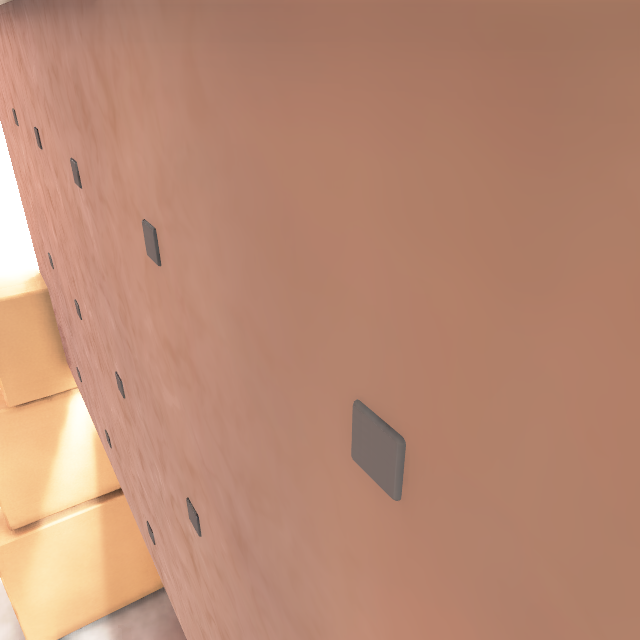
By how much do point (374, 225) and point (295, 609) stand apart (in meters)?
0.220

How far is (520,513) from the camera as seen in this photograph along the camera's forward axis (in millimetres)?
121

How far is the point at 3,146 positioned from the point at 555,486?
1747 mm

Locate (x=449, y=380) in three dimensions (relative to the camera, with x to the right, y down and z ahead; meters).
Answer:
(0.031, 0.014, 0.130)

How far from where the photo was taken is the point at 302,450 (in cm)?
21.7

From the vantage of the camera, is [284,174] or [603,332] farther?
[284,174]

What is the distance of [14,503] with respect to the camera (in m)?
1.342

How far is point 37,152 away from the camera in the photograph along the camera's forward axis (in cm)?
70.8

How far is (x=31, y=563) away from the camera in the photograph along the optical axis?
140.6 cm

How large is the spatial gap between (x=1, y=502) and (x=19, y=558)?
0.560ft

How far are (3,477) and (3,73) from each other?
927 mm

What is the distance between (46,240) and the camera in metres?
0.915

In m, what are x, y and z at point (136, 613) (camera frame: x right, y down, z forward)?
(-0.543, 0.868, 1.625)

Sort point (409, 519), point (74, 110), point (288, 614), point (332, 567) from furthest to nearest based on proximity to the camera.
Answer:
point (74, 110)
point (288, 614)
point (332, 567)
point (409, 519)

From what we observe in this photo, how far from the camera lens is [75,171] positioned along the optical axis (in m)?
0.488

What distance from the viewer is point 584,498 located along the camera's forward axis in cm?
10.5

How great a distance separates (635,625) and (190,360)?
26.4 centimetres

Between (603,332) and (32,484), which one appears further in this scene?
(32,484)

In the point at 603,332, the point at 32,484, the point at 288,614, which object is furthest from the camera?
the point at 32,484

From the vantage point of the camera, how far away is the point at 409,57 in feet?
0.376

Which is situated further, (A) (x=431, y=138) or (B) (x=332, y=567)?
(B) (x=332, y=567)

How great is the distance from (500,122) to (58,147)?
0.554 metres

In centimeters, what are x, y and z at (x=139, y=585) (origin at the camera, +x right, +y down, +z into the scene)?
(-53.9, 79.2, 163.8)
